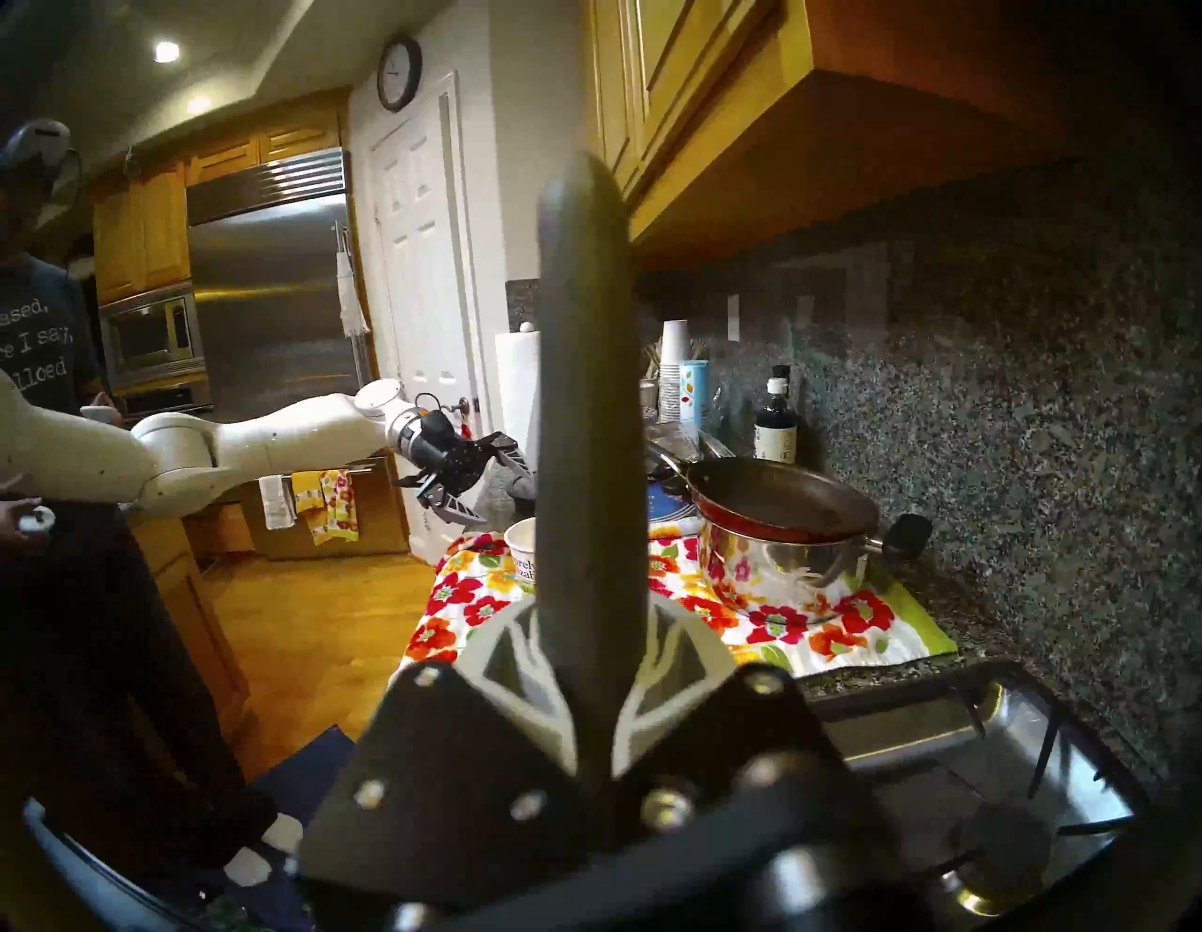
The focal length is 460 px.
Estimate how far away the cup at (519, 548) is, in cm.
52.9
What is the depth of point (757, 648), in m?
0.42
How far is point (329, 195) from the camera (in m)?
1.96
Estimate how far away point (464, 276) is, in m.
1.60
